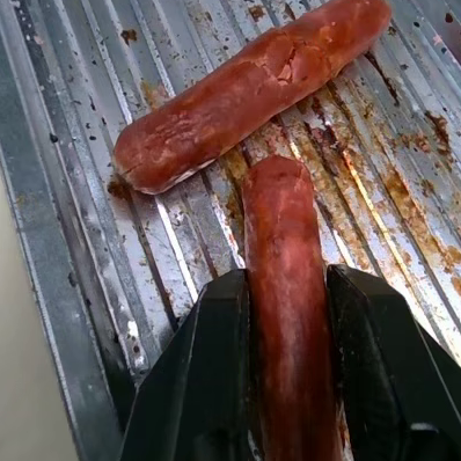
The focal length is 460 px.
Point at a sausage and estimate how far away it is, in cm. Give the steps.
Position in the image: (292, 59)
Edge pixels: (231, 58), (271, 116)
Size in pixels = sqrt((271 - 231)^2 + (116 - 58)^2) = 70 px
True size: about 1.7 cm
Depth = focal length * true size / size in pixels = 460 * 1.7 / 70 = 11.2 cm
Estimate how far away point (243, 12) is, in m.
0.138
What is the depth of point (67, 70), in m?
0.117
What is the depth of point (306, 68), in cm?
11.6
